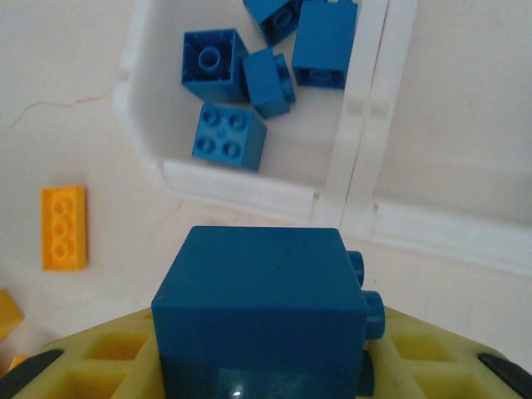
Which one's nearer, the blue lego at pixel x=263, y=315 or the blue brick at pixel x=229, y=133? The blue lego, I think.
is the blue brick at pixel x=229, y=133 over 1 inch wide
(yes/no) Yes.
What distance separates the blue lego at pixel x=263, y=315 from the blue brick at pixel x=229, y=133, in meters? Just about 0.144 meters.
